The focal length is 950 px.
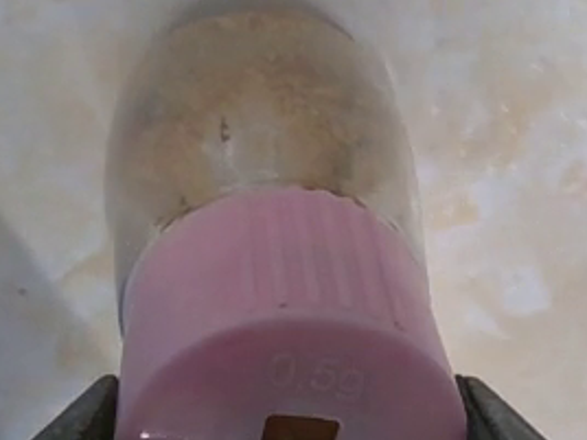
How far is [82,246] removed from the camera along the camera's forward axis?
234 mm

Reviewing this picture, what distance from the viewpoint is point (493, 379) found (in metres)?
0.238

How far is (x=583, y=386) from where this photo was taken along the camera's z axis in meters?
0.236

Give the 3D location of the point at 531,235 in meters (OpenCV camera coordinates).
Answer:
(0.057, 0.004, 0.225)

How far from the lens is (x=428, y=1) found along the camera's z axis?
20.9cm

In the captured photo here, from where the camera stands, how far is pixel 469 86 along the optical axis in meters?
0.215

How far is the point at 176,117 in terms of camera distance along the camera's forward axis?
0.175 metres

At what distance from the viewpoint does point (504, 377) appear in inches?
9.36

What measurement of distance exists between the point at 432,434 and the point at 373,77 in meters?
0.108

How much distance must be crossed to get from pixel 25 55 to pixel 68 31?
0.012 m

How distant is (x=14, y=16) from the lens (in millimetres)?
218

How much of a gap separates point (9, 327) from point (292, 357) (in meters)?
0.149

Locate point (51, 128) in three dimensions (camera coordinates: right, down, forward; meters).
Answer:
(-0.056, -0.021, 0.225)

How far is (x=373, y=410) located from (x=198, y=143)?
0.067 meters

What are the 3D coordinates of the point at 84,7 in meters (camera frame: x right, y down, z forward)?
(-0.046, -0.047, 0.216)

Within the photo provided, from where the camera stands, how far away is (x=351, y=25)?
0.212 m
